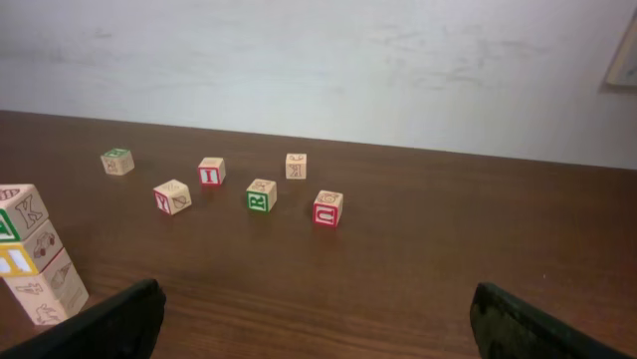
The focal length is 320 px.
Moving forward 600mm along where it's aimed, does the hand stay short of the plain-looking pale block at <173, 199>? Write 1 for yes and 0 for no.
0

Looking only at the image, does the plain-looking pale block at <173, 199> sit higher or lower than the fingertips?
higher

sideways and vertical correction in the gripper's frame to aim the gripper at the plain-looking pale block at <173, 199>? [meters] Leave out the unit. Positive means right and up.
(-0.178, -0.119)

